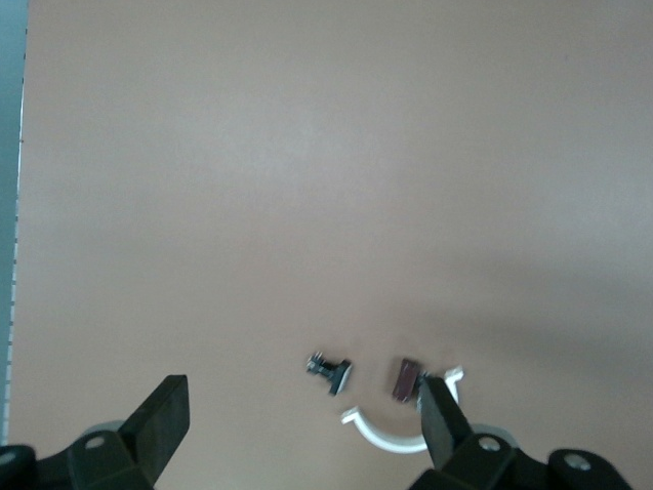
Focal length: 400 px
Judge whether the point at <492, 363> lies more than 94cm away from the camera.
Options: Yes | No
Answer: No
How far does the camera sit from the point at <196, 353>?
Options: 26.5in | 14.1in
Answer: 26.5in
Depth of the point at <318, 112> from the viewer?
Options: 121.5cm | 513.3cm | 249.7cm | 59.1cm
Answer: 59.1cm
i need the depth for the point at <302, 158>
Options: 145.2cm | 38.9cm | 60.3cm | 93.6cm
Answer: 60.3cm
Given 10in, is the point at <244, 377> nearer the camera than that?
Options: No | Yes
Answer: No
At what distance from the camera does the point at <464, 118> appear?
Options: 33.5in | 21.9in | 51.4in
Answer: 21.9in
